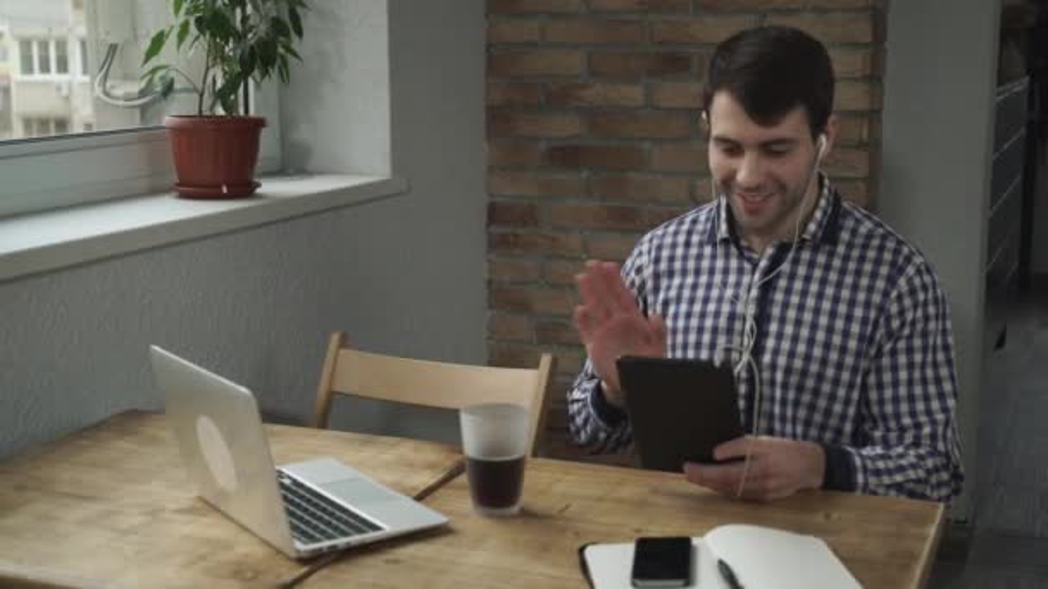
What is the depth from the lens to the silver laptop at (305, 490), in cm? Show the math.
Edge pixels: (149, 346), (432, 527)
Real size parallel to the image plane ~ 37.2 cm
Size in the image = sqrt((432 - 149)**2 + (527 - 346)**2) = 336 px
Focal length ~ 1310 px
Distance from the camera = focal length * real size / size in the image = 1310 * 37.2 / 336 = 145.0 cm
